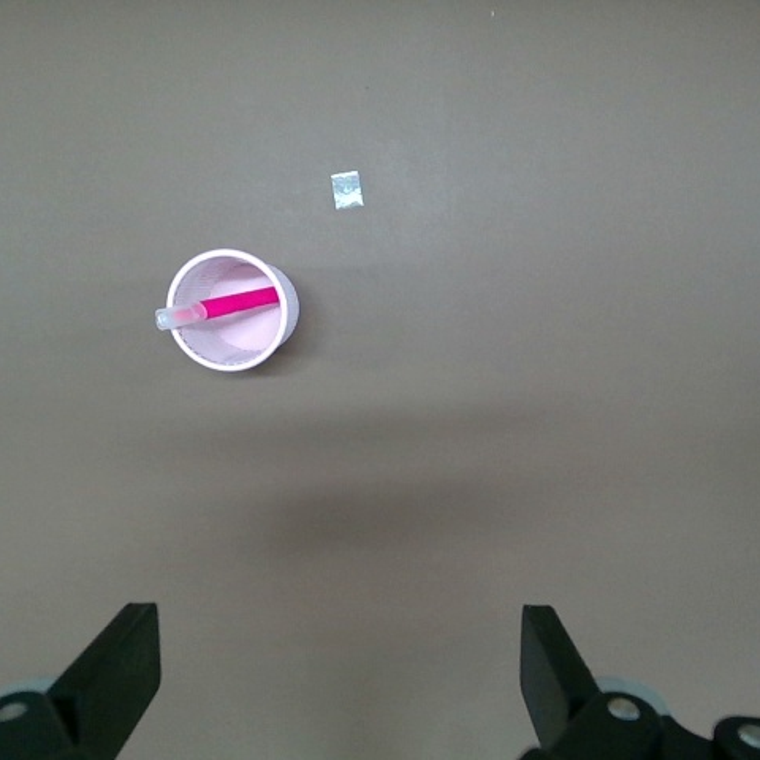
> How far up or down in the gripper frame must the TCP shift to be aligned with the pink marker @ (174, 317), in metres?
0.088 m up
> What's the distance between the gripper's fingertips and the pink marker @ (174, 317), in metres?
0.338 m
